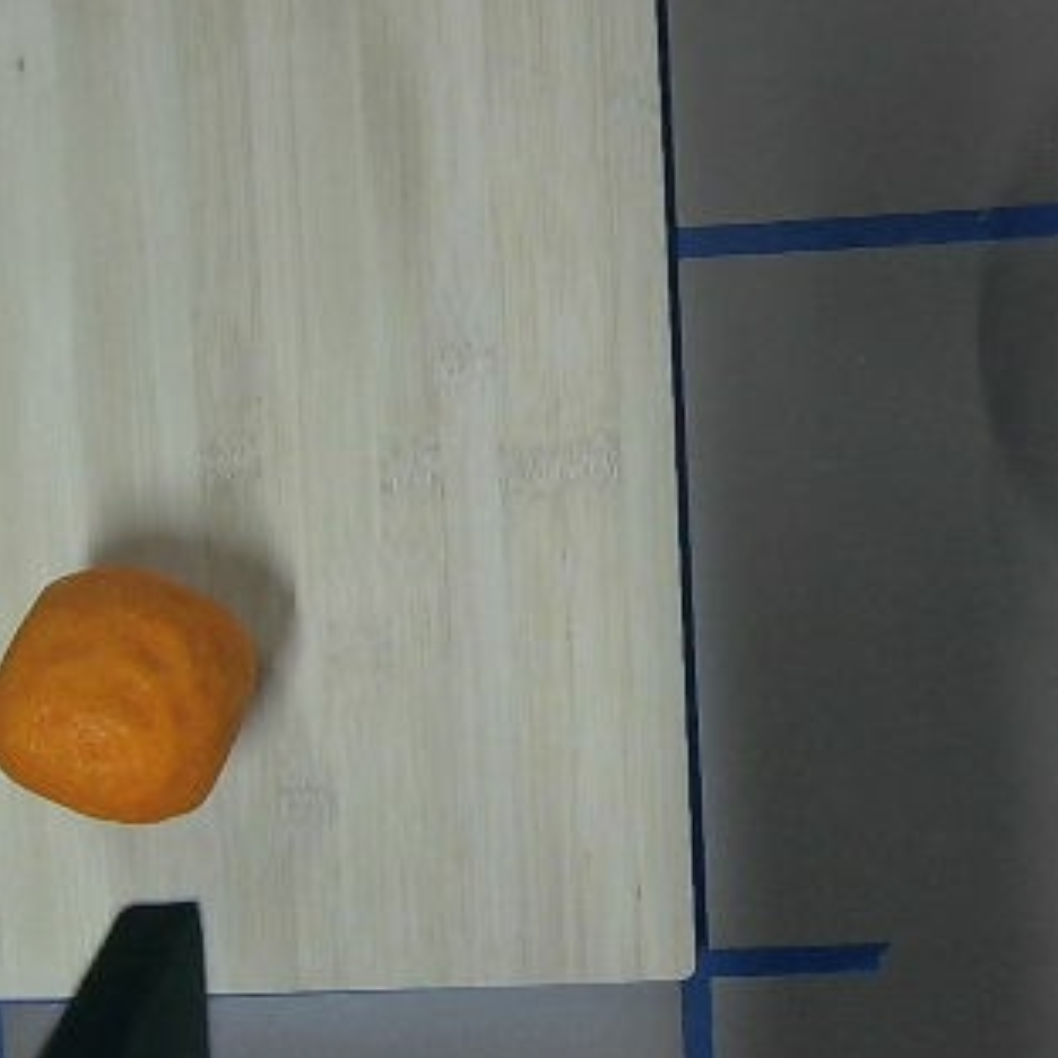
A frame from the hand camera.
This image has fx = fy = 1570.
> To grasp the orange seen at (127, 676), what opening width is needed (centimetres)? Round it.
7 cm.
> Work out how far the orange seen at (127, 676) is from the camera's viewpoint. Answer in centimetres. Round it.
44 cm.
